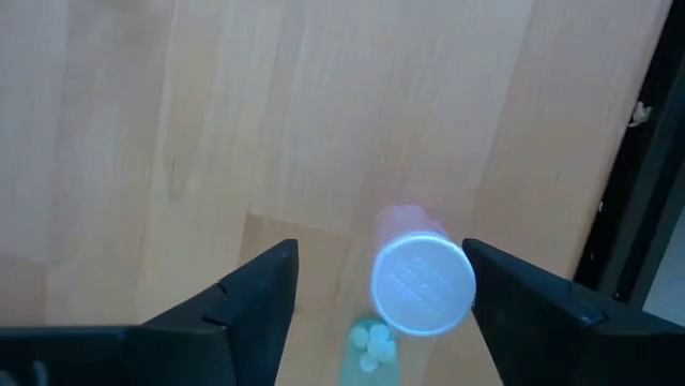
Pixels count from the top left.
What's the left-right separation from the fingertips to the pink-topped bottle located at (422, 277)? Right 1.0 cm
From this vantage point, how far off is the pink-topped bottle located at (422, 277)? Around 9.1 cm
